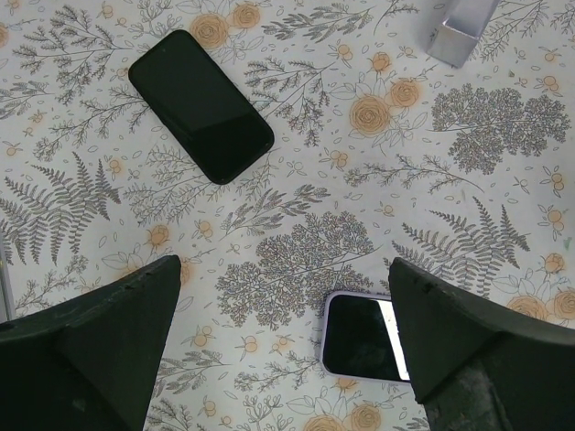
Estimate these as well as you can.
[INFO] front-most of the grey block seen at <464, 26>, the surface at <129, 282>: surface at <129, 282>
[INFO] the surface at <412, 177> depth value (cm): 34.0
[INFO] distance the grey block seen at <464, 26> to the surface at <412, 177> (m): 0.135
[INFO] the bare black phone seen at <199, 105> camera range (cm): 34.1
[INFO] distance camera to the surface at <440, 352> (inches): 3.9
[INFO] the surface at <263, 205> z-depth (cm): 34.1
